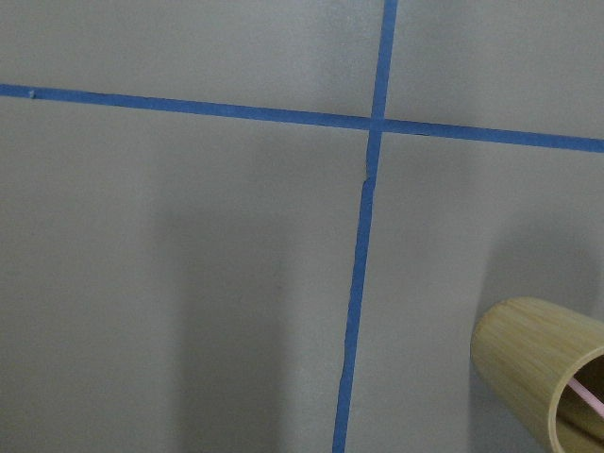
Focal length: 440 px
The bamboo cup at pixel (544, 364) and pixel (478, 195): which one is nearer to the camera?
The bamboo cup at pixel (544, 364) is nearer the lens.
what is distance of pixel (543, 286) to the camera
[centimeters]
Roughly 34.0 cm from the viewpoint.
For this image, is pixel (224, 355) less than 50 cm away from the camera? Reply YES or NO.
YES
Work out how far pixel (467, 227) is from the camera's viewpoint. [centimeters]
About 34.3 cm from the camera.
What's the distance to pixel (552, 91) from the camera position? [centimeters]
33.7 cm from the camera.
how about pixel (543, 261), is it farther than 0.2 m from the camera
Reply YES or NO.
YES
